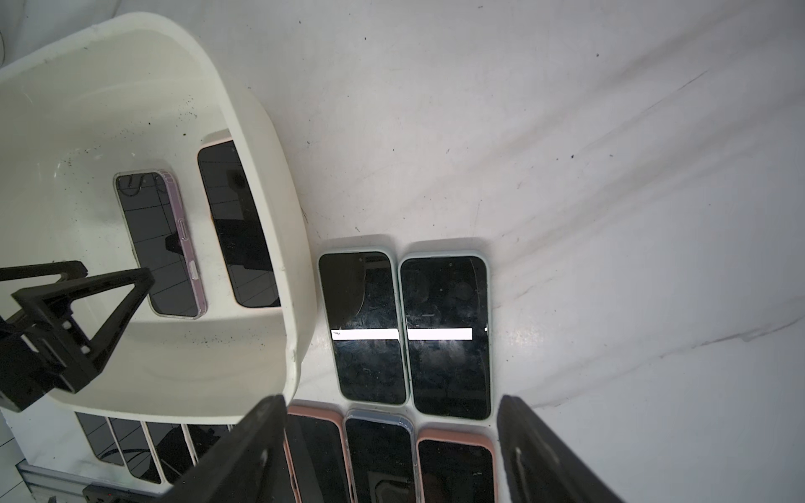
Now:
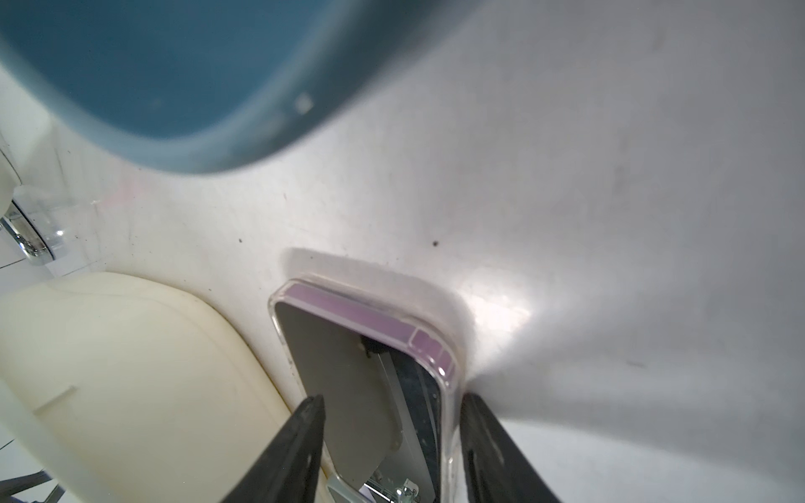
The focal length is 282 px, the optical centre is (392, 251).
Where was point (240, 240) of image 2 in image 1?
[304, 19]
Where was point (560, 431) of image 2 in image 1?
[463, 62]
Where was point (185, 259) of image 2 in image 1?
[239, 63]
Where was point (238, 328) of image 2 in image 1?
[269, 115]
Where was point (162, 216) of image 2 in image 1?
[233, 29]
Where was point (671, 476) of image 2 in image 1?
[499, 59]
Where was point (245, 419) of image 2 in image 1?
[278, 153]
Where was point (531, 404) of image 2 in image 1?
[452, 53]
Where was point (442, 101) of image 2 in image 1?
out of view
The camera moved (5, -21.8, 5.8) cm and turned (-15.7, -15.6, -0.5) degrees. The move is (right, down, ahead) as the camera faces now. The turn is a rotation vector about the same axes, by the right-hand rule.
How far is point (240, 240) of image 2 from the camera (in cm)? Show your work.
Same point in image 1: (304, 19)
Lens distortion: small, but non-square pixels can throw off triangulation
Estimated depth ≈ 11.7 cm
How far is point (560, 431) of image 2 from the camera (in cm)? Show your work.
Same point in image 1: (463, 62)
Lens distortion: small, but non-square pixels can throw off triangulation
Estimated depth ≈ 8.0 cm
